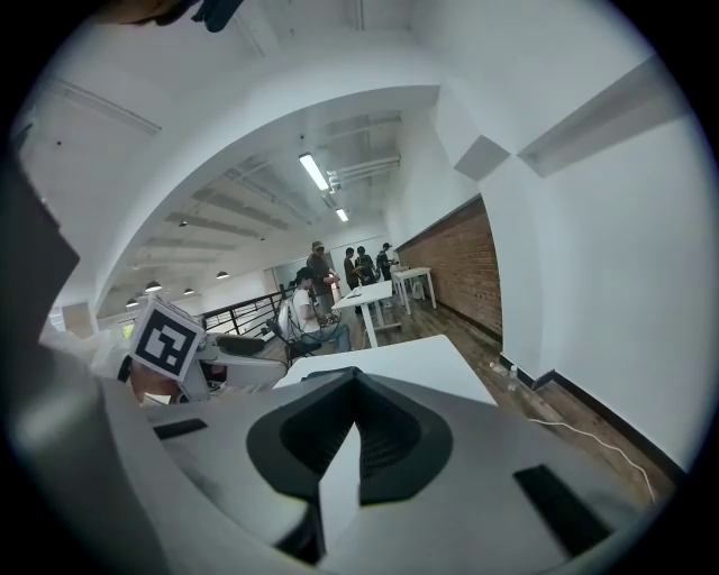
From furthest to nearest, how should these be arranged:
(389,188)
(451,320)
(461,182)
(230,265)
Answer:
(230,265), (389,188), (451,320), (461,182)

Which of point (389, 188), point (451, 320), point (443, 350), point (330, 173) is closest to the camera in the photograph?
point (443, 350)

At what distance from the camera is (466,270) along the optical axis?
170.4 cm

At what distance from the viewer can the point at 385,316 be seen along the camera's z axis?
3038mm

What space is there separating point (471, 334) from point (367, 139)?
3.03 metres

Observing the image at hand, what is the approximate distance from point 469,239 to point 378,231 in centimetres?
376.3

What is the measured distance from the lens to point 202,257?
4221 millimetres

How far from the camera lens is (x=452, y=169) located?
1245mm

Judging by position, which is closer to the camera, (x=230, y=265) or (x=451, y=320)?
(x=451, y=320)

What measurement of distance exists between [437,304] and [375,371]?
261.4cm

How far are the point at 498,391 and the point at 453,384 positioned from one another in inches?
39.75

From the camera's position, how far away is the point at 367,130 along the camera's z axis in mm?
1922

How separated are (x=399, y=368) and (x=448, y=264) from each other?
2.05 meters

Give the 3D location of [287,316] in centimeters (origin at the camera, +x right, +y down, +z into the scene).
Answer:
(-68.3, 27.3, 151.0)

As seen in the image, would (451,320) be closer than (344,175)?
Yes

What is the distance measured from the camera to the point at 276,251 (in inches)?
186.57

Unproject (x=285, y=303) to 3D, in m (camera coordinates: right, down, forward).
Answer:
(-0.710, 0.160, 1.549)

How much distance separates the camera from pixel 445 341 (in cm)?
50.0

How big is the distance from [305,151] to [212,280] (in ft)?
16.24

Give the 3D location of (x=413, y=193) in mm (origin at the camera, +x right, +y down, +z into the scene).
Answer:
(828, -1429, 2331)

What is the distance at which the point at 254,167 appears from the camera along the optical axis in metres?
1.98

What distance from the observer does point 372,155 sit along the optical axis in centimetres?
255.7

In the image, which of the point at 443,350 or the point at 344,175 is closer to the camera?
the point at 443,350
